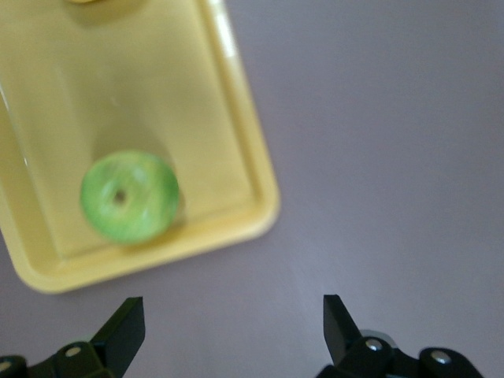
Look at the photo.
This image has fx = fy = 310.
How close are the fingertips to the apple at x=128, y=188, distance-wise?
A. 10.1 inches
B. 5.1 inches
B.
Which way should you move, and how far in each direction, so you point directly at the tray at x=104, y=76?
A. left 5.5 inches, down 6.2 inches
B. left 5.5 inches, up 6.2 inches
C. right 5.5 inches, down 6.2 inches
D. right 5.5 inches, up 6.2 inches
B.
Along the gripper's forward direction, how far do the fingertips have left to the tray at x=104, y=76?
A. 13.6 inches
B. 6.4 inches
B.
